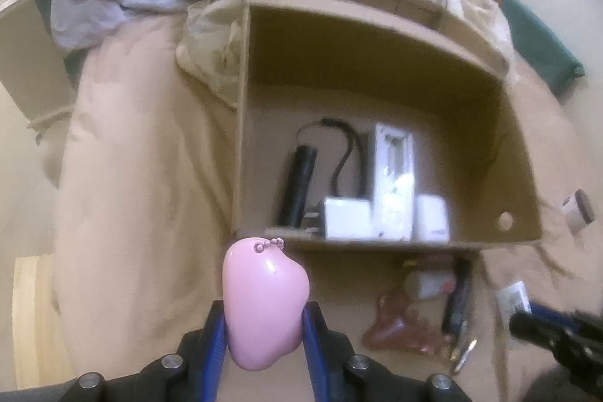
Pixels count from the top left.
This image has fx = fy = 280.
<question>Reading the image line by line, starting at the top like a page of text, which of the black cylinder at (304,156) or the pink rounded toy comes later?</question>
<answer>the pink rounded toy</answer>
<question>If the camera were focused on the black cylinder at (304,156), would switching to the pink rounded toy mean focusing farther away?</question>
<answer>no</answer>
